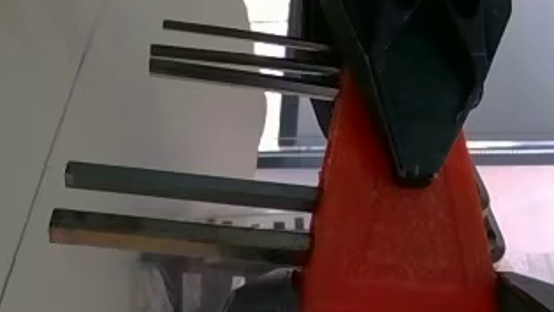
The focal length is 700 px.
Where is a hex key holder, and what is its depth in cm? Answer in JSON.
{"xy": [396, 249], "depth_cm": 9.6}
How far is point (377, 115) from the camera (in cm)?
10.1
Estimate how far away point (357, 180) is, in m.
0.102
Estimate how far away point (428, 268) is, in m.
0.094
